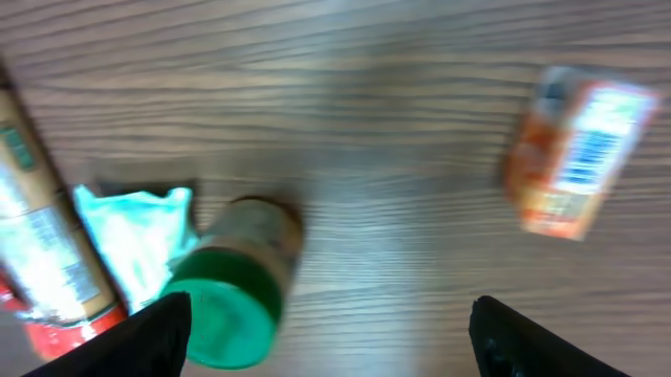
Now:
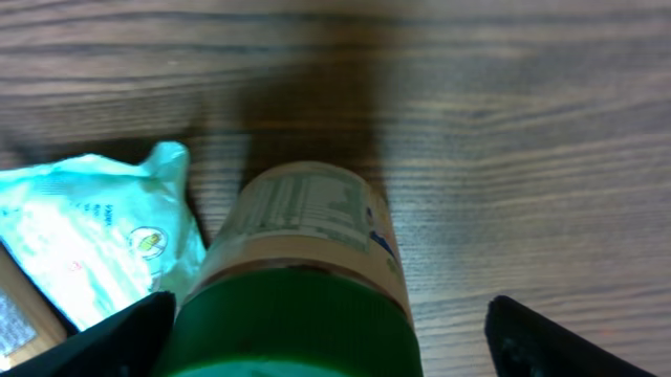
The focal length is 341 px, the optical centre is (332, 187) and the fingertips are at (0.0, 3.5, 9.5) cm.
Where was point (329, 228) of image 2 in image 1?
[247, 236]
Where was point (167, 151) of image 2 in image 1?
[180, 192]
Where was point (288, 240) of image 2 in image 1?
[229, 239]
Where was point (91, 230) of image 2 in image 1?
[138, 231]
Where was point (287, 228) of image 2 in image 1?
[231, 234]
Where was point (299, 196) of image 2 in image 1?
[241, 219]
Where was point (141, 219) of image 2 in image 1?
[164, 227]
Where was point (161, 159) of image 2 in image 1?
[177, 196]
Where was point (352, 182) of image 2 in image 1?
[273, 213]
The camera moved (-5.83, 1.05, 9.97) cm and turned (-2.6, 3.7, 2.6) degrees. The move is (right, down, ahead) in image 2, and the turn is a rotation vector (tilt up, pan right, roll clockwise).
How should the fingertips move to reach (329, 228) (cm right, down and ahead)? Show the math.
Same point in image 1: (247, 236)
Lens distortion: small
With the camera's turn undone = (247, 236) rotated by (2.6, -3.7, -2.6) degrees = (226, 225)
Parallax in x = 226 - 329 = -103 px
Pixels from centre = 226 - 332 = -106 px
Depth = (focal length * move right - pixels from centre * move ahead) / parallax = (341 * (-5.83) - (-106) * 9.97) / (-103) = (-1988.03 - (-1056.82)) / (-103) = -931.21 / (-103) = 9.0 cm
Right of the camera = (x - centre x) * depth / focal length = (329 - 332) * 9.0 / 341 = -0.1 cm
Down from the camera = (y - centre y) * depth / focal length = (228 - 187) * 9.0 / 341 = 1.1 cm
From the fingertips = (right, down, depth) - fingertips = (-0.1, 1.1, 9.0) - (0.0, 3.5, 9.5) = (-0.1, -2.4, -0.5) cm
Between the fingers? no
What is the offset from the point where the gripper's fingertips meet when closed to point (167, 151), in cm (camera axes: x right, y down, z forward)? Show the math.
Same point in image 1: (180, 192)
Lens distortion: small, but there's too little parallax to triangulate reliably
Depth by eye ~ 10.9 cm
Right of the camera = (x - centre x) * depth / focal length = (167 - 332) * 10.9 / 341 = -5.3 cm
Down from the camera = (y - centre y) * depth / focal length = (151 - 187) * 10.9 / 341 = -1.2 cm
From the fingertips = (right, down, depth) - fingertips = (-5.3, -1.2, 10.9) - (0.0, 3.5, 9.5) = (-5.3, -4.7, 1.4) cm
Between the fingers? no
